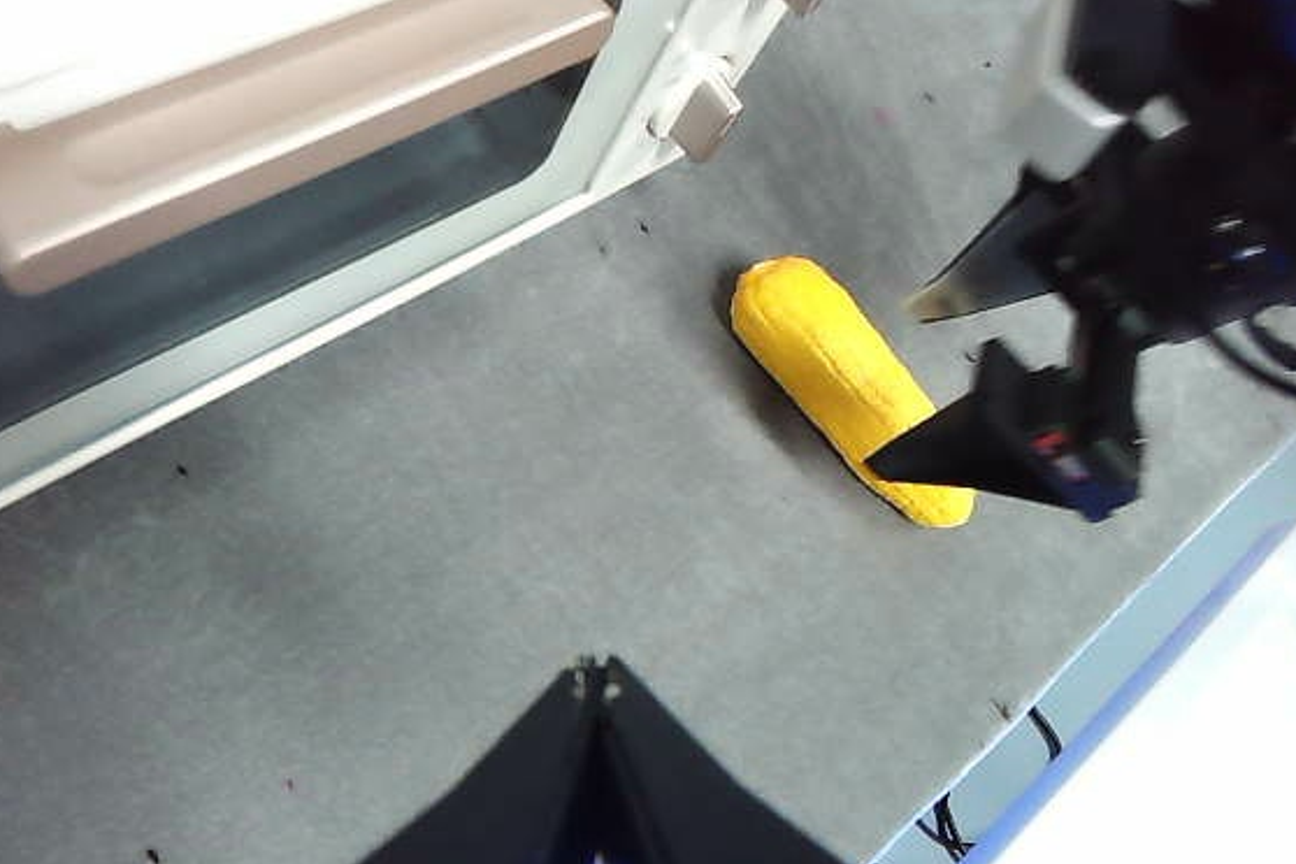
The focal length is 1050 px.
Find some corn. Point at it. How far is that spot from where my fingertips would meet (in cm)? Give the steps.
Where the fingertips would meet: at (604, 733), depth ≈ 12.3 cm
Corn: at (846, 386), depth ≈ 42.2 cm
Forward = object depth − fingertip depth = 42.2 − 12.3 = 29.9 cm
Right of the fingertips ≈ 9.9 cm
Down from the fingertips ≈ -6.7 cm
Straight-line distance = √(forward² + right² + down²) = √(29.9² + 9.9² + (-6.7)²) = 32.2 cm
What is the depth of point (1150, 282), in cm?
31.6
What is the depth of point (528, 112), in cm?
31.7
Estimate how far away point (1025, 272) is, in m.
0.369
